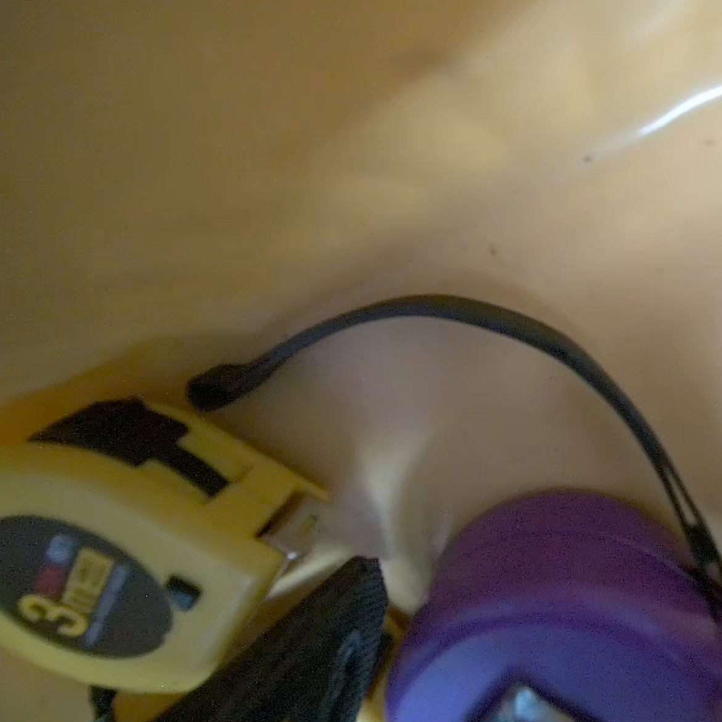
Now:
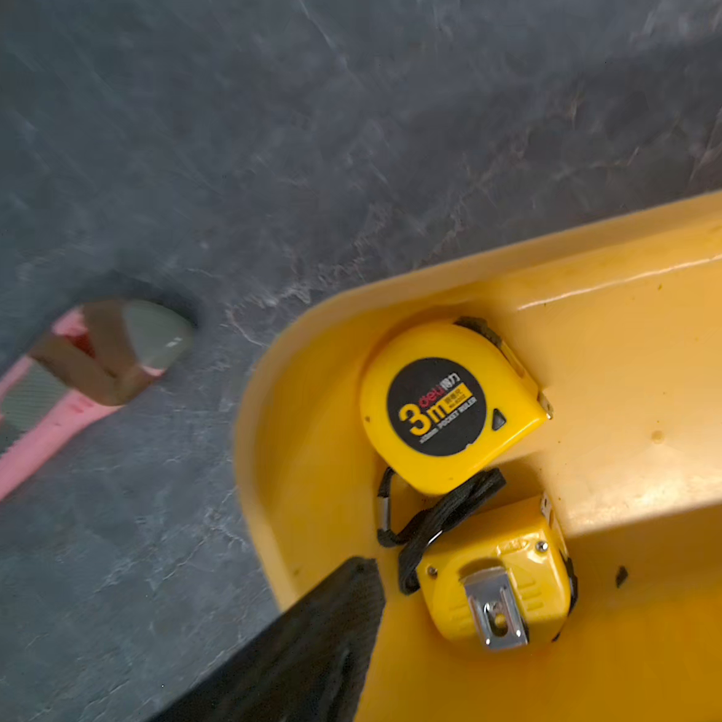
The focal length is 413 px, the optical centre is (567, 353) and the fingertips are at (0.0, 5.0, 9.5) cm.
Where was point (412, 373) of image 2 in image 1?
out of view
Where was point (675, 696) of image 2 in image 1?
out of view
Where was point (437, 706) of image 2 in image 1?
out of view
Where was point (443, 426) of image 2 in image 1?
[106, 617]
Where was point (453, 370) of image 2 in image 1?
[52, 531]
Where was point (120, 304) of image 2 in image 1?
out of view
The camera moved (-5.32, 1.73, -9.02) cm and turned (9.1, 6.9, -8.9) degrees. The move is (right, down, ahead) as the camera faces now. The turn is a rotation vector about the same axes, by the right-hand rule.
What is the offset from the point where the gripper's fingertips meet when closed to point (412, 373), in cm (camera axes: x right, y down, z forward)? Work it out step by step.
Same point in image 1: out of view, so can't triangulate
Depth by eye ~ 14.3 cm
Right of the camera = (x - centre x) * depth / focal length = (412 - 567) * 14.3 / 413 = -5.4 cm
Down from the camera = (y - centre y) * depth / focal length = (373 - 353) * 14.3 / 413 = 0.7 cm
From the fingertips = (right, down, depth) - fingertips = (-5.4, 0.7, 14.3) - (0.0, 5.0, 9.5) = (-5.4, -4.3, 4.8) cm
Between the fingers? no
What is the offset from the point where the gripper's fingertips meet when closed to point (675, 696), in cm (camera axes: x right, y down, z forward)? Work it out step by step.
Same point in image 1: out of view, so can't triangulate
Depth by eye ~ 14.9 cm
Right of the camera ~ 3.9 cm
Down from the camera ~ 11.6 cm
From the fingertips = (right, down, depth) - fingertips = (3.9, 11.6, 14.9) - (0.0, 5.0, 9.5) = (3.9, 6.6, 5.4) cm
Between the fingers? no
